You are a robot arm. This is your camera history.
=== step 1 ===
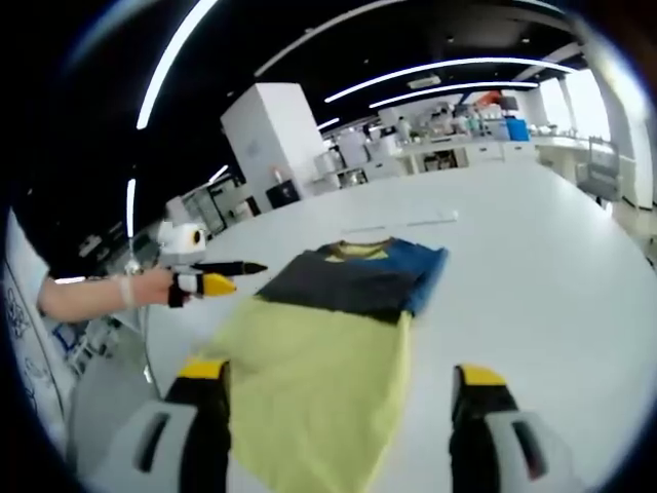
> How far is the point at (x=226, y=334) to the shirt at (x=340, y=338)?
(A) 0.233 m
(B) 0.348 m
A
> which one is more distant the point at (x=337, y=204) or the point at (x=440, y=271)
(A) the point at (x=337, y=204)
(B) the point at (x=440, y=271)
A
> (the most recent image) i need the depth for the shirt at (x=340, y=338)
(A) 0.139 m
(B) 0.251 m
B
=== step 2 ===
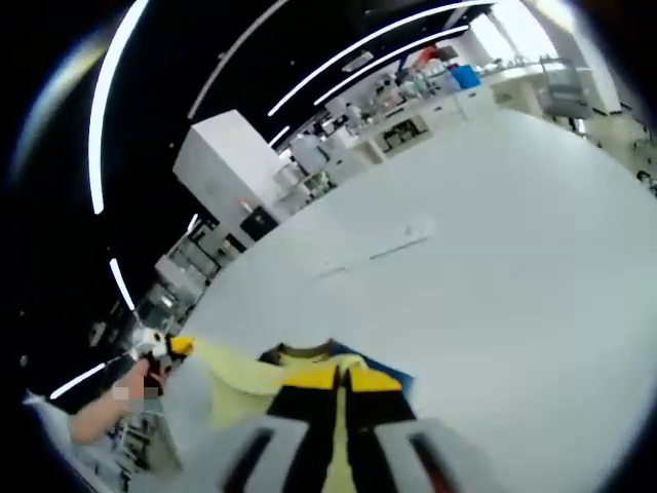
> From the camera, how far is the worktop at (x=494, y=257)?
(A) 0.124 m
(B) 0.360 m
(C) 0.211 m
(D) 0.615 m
C
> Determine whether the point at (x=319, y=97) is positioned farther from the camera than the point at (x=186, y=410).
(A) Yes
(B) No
A
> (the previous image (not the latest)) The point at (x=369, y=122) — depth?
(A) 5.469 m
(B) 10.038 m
A
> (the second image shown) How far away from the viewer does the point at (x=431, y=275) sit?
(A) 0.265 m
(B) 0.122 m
A
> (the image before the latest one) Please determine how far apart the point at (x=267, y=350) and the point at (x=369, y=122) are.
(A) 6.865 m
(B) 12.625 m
A
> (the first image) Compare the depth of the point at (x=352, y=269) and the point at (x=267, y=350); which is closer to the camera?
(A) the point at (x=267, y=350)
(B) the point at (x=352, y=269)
A
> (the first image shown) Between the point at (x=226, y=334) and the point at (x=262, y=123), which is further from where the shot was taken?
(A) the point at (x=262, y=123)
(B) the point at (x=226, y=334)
A
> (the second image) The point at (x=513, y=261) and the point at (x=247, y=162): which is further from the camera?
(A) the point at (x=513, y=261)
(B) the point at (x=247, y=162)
B
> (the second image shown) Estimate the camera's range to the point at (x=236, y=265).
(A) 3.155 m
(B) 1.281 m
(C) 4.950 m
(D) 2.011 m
B
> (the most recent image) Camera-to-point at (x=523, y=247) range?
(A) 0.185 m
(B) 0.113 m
A
